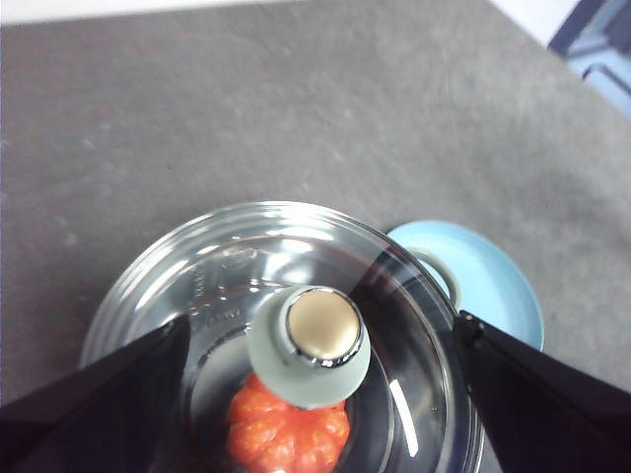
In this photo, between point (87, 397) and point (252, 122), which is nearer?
point (87, 397)

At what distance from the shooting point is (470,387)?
123mm

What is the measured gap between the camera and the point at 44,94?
51.3 cm

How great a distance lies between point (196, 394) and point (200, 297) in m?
0.08

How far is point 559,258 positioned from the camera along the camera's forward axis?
1.911ft

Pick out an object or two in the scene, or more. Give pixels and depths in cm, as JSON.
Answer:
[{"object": "pumpkin", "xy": [287, 434], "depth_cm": 26.2}, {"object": "knob", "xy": [311, 345], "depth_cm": 22.2}]

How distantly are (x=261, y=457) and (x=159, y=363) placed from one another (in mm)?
173

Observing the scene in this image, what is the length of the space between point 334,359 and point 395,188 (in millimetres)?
385

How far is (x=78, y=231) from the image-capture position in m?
0.43

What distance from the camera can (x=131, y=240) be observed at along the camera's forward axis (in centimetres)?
43.7

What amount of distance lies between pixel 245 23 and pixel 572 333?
2.043ft

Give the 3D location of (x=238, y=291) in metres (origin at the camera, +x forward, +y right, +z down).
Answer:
(0.349, -0.066, 0.042)

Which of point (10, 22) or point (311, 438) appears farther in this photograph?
point (10, 22)

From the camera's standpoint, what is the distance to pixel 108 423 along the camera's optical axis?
0.296 ft

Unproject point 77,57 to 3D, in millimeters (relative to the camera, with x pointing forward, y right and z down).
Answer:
(558, -304, -223)

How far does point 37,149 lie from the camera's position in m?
0.47

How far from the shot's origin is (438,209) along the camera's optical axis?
576mm
